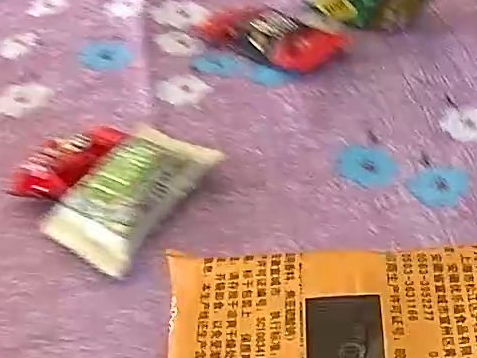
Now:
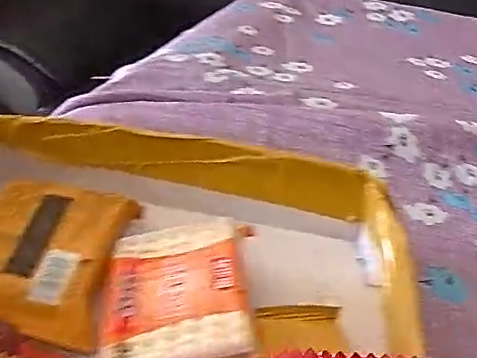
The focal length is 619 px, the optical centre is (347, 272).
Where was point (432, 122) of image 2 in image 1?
out of view
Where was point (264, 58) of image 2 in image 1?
out of view
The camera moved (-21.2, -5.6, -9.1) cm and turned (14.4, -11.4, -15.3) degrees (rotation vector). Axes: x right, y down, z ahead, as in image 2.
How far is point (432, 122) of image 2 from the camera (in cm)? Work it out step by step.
Match in image 1: out of view, so can't triangulate
Depth by eye ≈ 42.7 cm
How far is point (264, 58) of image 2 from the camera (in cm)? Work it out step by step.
Match in image 1: out of view, so can't triangulate
Depth by eye ≈ 52.7 cm
